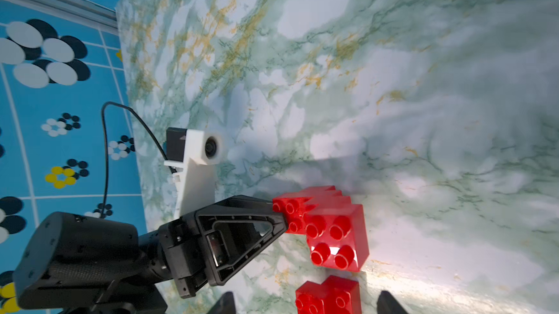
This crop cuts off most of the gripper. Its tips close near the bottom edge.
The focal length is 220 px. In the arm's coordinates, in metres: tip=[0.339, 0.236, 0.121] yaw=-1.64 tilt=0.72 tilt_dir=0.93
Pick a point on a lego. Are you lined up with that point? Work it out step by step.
Lego: pixel (336, 238)
Going straight down, the gripper lands at: (350, 261)
Error right in the image ≈ -0.004 m
Error up in the image ≈ 0.015 m
Image right, in the arm's axes = (cos(yaw), sin(yaw)) = (cos(-1.64), sin(-1.64)) = (-0.069, -0.998)
Image up, in the arm's axes = (-sin(yaw), cos(yaw)) = (0.998, -0.069)
Move = error right · image right + error up · image up = -0.004 · (-0.069, -0.998) + 0.015 · (0.998, -0.069) = (0.015, 0.003) m
New position = tip + move = (0.339, 0.236) + (0.015, 0.003) = (0.354, 0.239) m
Distance to move = √(0.015² + 0.003²) = 0.015 m
Lined up (within 0.02 m)? 0.015 < 0.02, so yes
